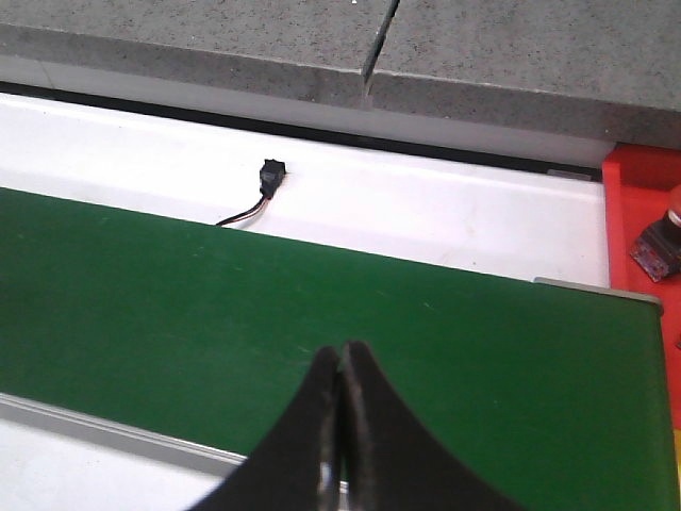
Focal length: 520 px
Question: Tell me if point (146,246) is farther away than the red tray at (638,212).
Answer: no

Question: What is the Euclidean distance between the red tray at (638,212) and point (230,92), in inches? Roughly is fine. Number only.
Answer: 15

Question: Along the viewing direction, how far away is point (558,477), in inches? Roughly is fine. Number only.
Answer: 11

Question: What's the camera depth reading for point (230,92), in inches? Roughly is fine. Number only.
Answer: 20

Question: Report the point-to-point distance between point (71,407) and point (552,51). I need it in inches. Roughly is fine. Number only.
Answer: 18

